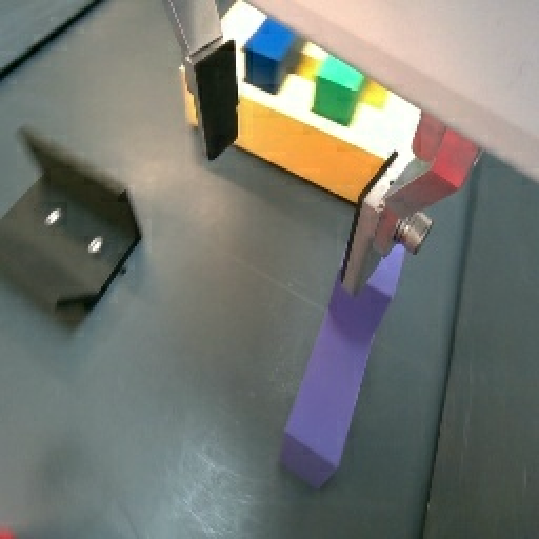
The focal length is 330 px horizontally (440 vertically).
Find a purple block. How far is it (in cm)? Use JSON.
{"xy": [318, 422], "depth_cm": 17.5}
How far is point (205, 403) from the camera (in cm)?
24.4
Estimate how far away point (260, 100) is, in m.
0.309
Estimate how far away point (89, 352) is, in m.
0.257
